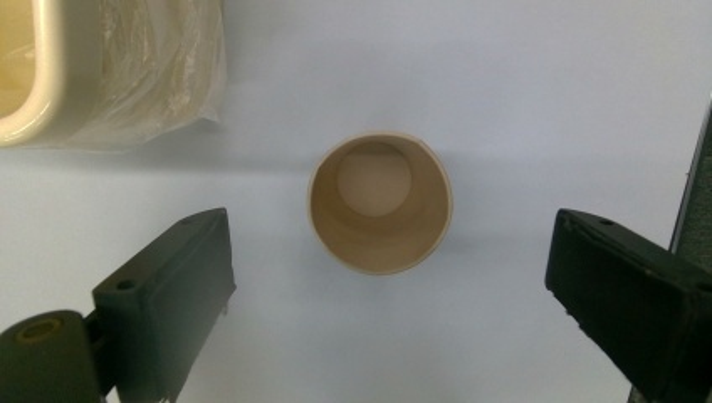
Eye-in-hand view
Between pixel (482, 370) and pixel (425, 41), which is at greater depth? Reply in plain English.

Pixel (482, 370), I'd say.

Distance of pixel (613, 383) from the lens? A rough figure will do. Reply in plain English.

I'd say 298 millimeters.

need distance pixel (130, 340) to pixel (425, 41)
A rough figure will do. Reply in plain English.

They're about 241 millimeters apart.

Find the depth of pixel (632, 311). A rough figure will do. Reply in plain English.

Depth: 71 millimeters.

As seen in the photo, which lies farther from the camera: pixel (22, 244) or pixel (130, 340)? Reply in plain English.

Pixel (22, 244) is deeper.

